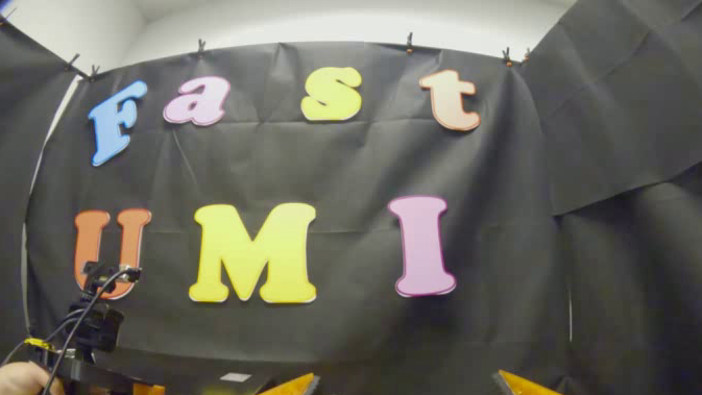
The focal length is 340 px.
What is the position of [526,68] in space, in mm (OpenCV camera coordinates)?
(661, -619, 1130)

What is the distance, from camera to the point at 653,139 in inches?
20.64

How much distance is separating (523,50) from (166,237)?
1639mm

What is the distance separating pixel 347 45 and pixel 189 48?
73.6cm

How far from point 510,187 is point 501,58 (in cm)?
68.3

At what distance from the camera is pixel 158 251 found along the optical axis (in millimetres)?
867

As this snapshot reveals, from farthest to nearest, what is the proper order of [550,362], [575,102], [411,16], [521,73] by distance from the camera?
1. [411,16]
2. [521,73]
3. [575,102]
4. [550,362]

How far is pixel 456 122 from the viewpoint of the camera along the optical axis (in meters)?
1.05

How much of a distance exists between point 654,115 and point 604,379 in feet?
2.49

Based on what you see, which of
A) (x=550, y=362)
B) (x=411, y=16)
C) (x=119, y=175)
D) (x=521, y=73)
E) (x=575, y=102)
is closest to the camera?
(x=550, y=362)

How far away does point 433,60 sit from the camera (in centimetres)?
118.2

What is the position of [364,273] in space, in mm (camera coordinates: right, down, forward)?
(34, 225, 864)

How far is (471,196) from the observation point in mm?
950

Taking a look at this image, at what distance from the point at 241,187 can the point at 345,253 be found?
37.8cm

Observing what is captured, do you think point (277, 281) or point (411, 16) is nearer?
point (277, 281)

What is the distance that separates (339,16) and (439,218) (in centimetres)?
123.1

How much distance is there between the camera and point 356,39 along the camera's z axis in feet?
4.18

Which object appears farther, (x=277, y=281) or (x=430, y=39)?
(x=430, y=39)

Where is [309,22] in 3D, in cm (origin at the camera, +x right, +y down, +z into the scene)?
(-22.5, -93.8, 138.1)

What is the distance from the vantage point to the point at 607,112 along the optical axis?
26.90 inches

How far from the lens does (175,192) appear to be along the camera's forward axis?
94.4cm

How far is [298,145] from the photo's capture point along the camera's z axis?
1015mm
